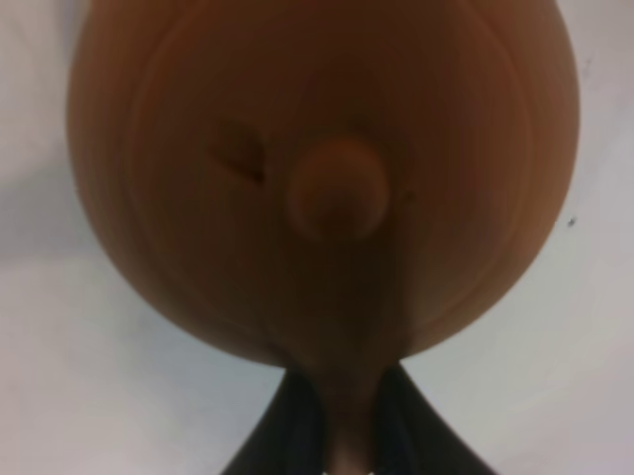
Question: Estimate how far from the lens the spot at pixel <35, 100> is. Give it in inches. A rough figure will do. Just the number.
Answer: 6

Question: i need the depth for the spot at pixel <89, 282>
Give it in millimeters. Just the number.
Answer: 186

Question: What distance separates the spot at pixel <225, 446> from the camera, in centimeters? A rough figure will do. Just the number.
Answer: 25

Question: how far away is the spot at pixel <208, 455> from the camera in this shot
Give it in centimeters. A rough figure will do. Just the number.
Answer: 25

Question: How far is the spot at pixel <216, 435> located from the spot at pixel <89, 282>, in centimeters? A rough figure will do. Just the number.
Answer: 10

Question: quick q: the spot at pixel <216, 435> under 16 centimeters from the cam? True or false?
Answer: false

